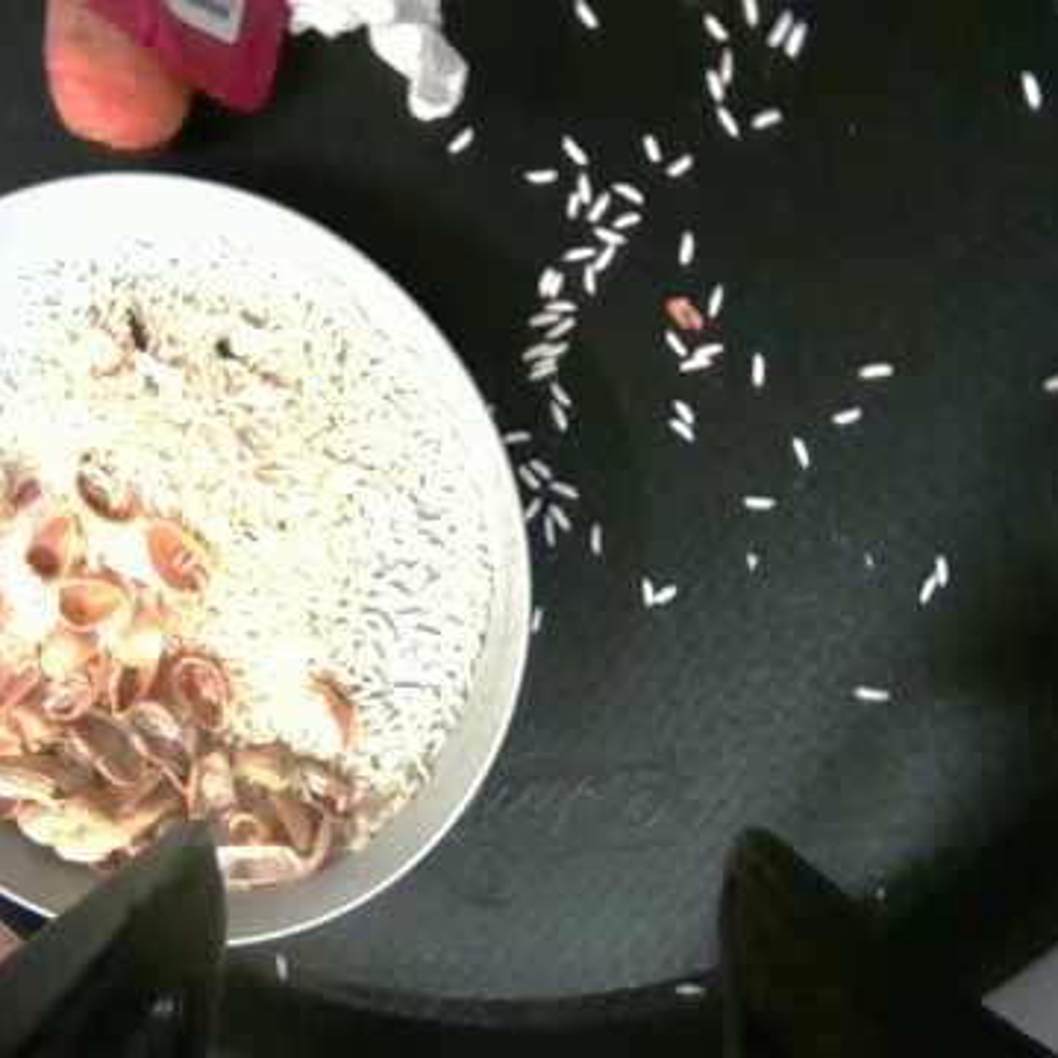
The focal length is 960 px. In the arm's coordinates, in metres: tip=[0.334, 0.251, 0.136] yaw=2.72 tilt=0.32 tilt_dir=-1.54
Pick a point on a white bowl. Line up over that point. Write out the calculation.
White bowl: pixel (57, 221)
Where the gripper would land: (535, 606)
Gap right in the image ≈ -0.112 m
Gap up in the image ≈ 0.086 m
Image right, in the arm's axes = (cos(yaw), sin(yaw)) = (cos(2.72), sin(2.72)) = (-0.912, 0.409)
Image up, in the arm's axes = (-sin(yaw), cos(yaw)) = (-0.409, -0.912)
Move = gap right × image right + gap up × image up = -0.112 × (-0.912, 0.409) + 0.086 × (-0.409, -0.912) = (0.067, -0.124) m
New position = tip + move = (0.334, 0.251) + (0.067, -0.124) = (0.401, 0.127) m
Length of the move = √(0.067² + (-0.124)²) = 0.141 m
Already lined up (within 0.02 m)? 0.141 ≥ 0.02, so no
